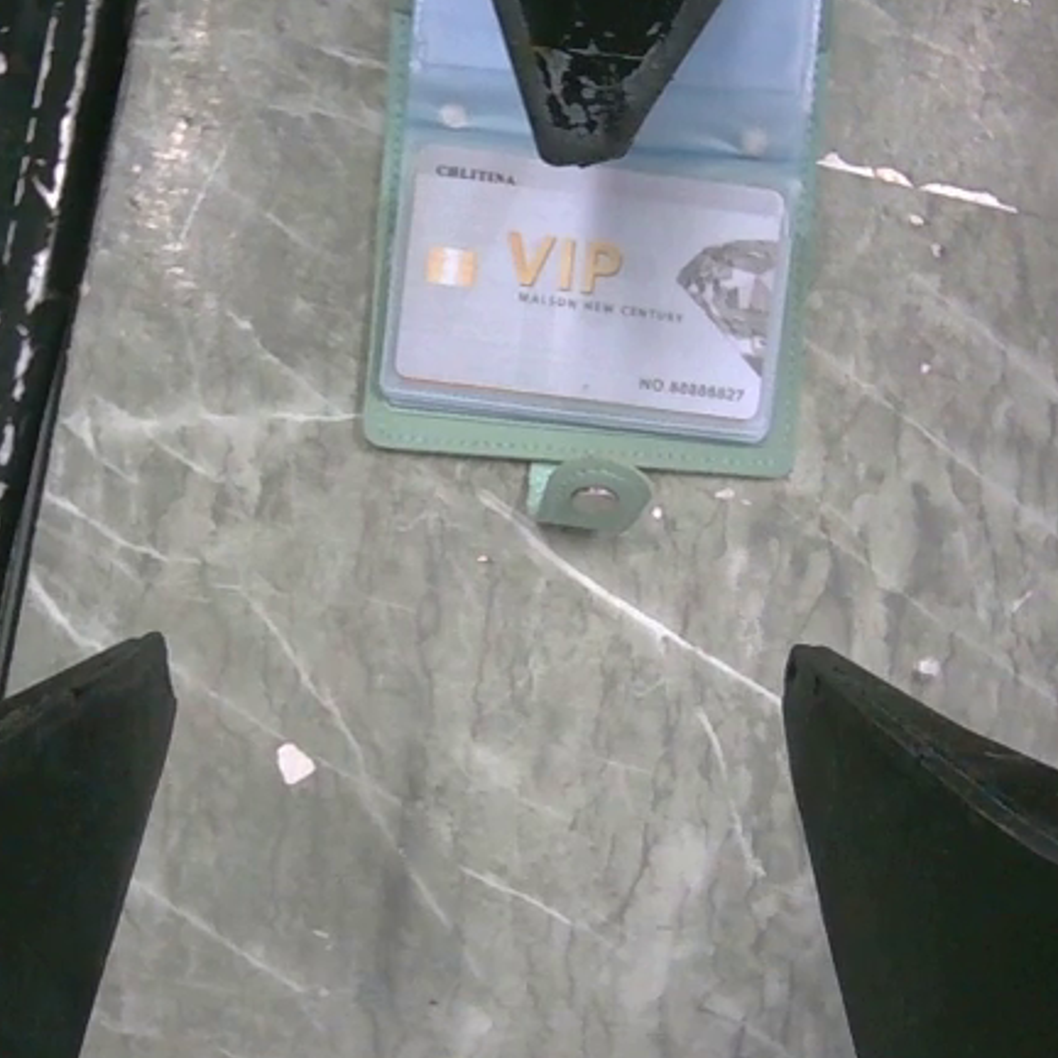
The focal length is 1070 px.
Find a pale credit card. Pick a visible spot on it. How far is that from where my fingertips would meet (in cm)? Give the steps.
Where the fingertips would meet: pixel (470, 670), depth: about 14.9 cm
Pale credit card: pixel (589, 277), depth: about 24.8 cm
Ahead = object depth - fingertip depth = 24.8 - 14.9 = 9.9 cm
Right of the fingertips: about 2.4 cm
Down from the fingertips: about -7.9 cm
Distance = sqrt(ahead^2 + right^2 + down^2) = sqrt(9.9^2 + 2.4^2 + (-7.9)^2) = 12.9 cm
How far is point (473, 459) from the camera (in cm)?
25.9
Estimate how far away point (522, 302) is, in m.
0.25
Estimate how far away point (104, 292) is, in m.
0.25
